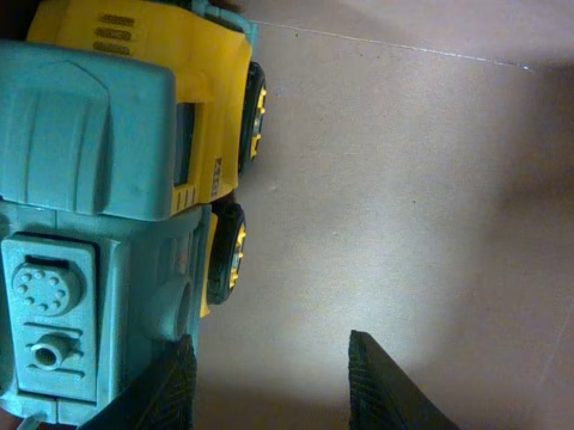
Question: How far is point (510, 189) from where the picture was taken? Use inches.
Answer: around 5.5 in

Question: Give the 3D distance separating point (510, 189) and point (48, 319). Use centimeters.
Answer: around 14.3 cm

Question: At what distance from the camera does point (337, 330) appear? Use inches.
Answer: around 6.0 in

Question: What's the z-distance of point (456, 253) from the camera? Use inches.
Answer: around 5.7 in

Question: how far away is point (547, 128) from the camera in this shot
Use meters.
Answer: around 0.133 m

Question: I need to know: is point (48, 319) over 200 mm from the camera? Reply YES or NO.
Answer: NO

